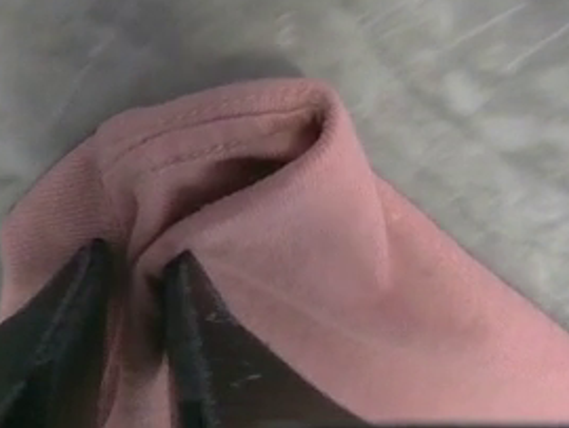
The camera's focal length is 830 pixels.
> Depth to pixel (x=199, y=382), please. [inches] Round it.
3
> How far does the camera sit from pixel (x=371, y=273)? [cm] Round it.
16
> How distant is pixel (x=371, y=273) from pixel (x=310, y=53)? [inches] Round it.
2
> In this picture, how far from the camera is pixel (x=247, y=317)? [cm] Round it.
16
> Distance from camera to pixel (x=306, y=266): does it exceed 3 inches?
yes
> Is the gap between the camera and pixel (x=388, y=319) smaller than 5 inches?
no
